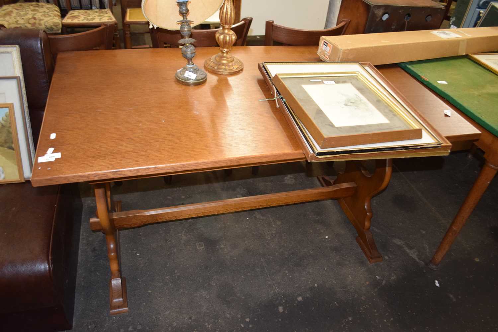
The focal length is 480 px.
> Could you estimate how far the oak refectory table is from the camera? Use m.
about 1.45 metres
> how long is the oak refectory table
Use m.
about 1.42 metres
